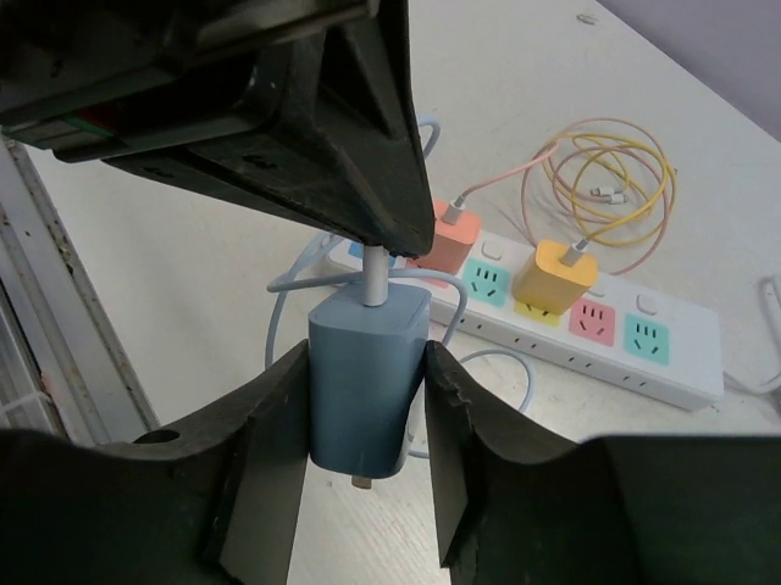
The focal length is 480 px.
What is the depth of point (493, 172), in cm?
45.1
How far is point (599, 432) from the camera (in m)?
0.338
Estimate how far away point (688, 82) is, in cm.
58.3
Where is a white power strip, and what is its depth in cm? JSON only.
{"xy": [641, 340], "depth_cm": 34.6}
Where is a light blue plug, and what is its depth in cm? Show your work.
Pixel: (364, 347)
Edges: (359, 476), (369, 307)
Span in pixels = sqrt((369 - 359)^2 + (476 - 307)^2) = 169 px
Real span ≈ 4.6 cm
Depth = focal length * real span / span in pixels = 480 * 4.6 / 169 = 13.1 cm
